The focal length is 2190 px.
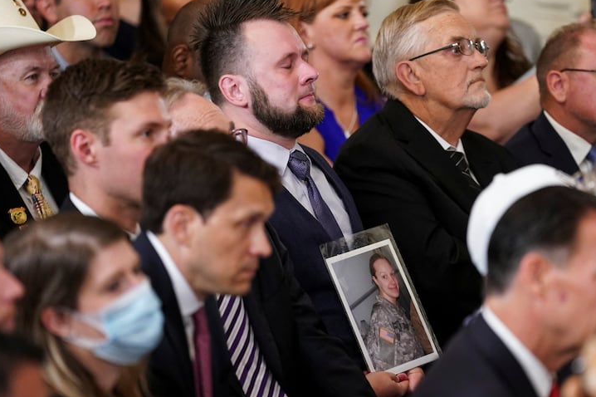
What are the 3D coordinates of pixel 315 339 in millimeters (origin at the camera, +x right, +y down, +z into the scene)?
(52, 408, 6348)

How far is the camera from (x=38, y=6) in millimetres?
9802

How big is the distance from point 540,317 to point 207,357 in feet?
3.41

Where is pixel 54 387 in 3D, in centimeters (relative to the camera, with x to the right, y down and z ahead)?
(-49, 38, 439)

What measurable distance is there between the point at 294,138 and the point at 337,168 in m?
0.60

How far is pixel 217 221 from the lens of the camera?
498cm

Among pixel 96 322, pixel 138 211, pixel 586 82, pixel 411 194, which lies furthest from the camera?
pixel 586 82

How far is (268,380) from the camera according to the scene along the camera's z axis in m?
5.98

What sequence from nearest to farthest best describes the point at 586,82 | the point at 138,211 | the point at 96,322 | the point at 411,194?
the point at 96,322 → the point at 138,211 → the point at 411,194 → the point at 586,82

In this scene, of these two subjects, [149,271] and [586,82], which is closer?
[149,271]

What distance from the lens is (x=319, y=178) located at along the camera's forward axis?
294 inches

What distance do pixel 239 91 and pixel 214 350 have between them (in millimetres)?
2367

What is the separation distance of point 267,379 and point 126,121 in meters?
0.81

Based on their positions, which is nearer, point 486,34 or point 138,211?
point 138,211

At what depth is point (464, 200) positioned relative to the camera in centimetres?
764

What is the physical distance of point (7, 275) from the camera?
4257 mm

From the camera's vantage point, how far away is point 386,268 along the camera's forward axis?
22.4ft

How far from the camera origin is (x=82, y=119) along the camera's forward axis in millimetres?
5839

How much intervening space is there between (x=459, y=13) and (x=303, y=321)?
8.15ft

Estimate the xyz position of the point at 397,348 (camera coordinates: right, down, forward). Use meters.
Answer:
(0.30, 0.46, 6.70)

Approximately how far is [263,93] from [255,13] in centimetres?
37

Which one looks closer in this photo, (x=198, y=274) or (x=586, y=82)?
(x=198, y=274)

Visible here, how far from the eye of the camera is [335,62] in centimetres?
1023
